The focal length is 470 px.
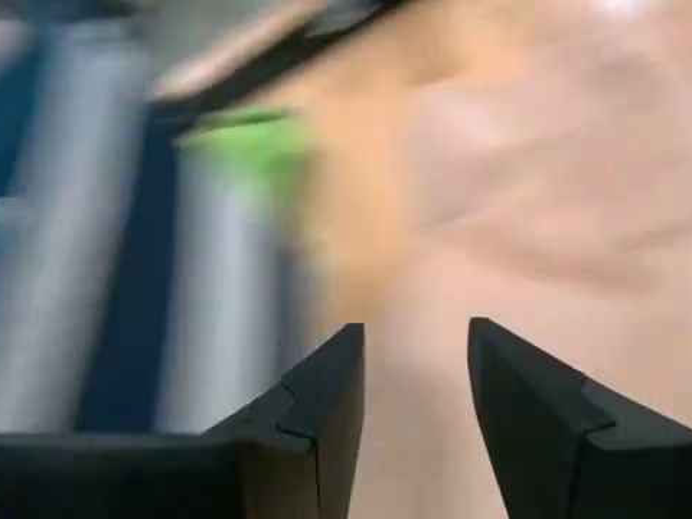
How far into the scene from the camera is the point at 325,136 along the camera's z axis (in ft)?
1.69

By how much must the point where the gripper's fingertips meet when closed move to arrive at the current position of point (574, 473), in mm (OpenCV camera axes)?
(13, 8, -49)

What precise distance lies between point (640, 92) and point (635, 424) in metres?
0.36

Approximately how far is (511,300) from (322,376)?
270mm

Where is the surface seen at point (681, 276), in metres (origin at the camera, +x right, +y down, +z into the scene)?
(0.201, 0.010, 0.265)

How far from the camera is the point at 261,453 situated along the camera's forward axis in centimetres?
3.8

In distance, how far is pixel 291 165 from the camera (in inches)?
19.70

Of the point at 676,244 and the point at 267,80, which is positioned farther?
the point at 267,80

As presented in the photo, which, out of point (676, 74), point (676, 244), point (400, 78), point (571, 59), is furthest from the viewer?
point (400, 78)

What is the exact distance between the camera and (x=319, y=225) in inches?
17.96

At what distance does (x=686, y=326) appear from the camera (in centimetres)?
25.2

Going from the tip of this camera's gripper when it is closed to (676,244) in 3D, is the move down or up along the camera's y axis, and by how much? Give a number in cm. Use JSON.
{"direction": "up", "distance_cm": 3.0}

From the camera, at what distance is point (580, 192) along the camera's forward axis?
324mm

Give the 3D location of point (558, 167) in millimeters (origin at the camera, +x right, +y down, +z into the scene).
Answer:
(161, -69, 342)

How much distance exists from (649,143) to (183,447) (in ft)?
1.21

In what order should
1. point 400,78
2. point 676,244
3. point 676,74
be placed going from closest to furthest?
1. point 676,244
2. point 676,74
3. point 400,78

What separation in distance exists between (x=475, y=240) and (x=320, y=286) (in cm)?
14.4

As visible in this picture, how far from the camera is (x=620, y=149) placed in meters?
0.32

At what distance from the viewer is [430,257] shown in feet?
1.22

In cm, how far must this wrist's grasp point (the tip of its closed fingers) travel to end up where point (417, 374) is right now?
23.5

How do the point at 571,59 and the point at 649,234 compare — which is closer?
the point at 649,234

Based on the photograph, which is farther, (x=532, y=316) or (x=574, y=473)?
(x=532, y=316)

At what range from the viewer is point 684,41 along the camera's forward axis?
1.081ft

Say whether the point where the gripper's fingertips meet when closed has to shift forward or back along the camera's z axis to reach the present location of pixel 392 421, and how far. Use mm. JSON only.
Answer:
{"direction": "forward", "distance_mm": 218}

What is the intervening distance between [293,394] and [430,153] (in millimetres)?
379

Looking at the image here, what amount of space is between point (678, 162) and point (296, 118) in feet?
1.30

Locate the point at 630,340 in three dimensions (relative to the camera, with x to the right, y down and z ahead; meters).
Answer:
(0.169, 0.048, 0.265)
